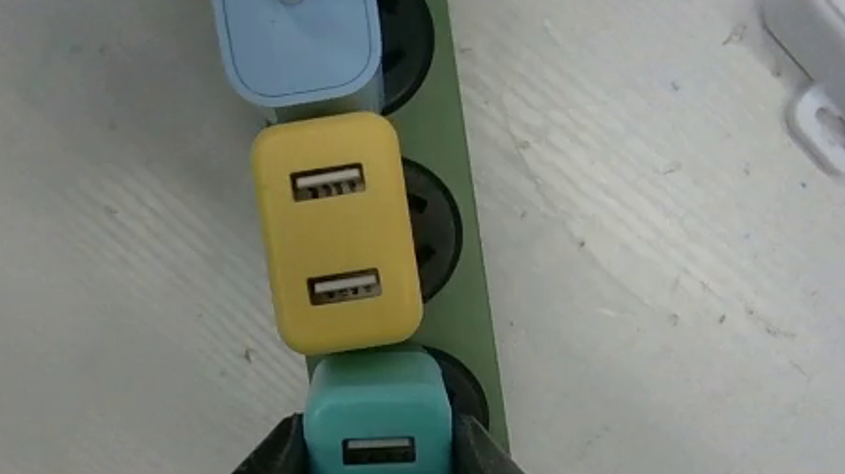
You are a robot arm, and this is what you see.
(1) I want to know how far the teal plug at <377, 416> is from the camera.
Options: 0.478 m | 0.243 m | 0.124 m
Solution: 0.124 m
(2) How wide should I open the fingers to get around the yellow plug at <326, 173>?
Options: 0.240 m | 0.052 m | 0.112 m | 0.024 m
Solution: 0.024 m
(3) Compute the real length of the yellow plug at <326, 173>.
Options: 0.039 m | 0.022 m
Solution: 0.039 m
(4) Let me know the depth of the yellow plug at <326, 173>.
Options: 0.071 m | 0.040 m | 0.124 m
Solution: 0.124 m
